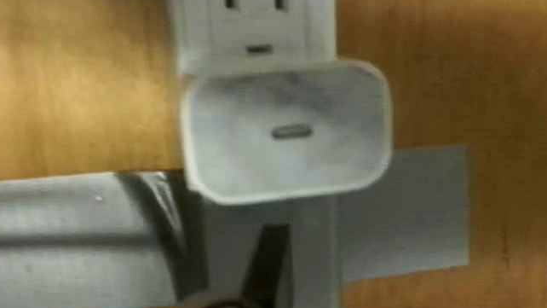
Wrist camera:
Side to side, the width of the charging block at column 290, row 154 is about three centimetres.
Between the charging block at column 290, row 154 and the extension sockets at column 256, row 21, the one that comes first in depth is the charging block.
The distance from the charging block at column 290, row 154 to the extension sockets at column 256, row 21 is five centimetres.
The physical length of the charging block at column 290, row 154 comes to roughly five centimetres.
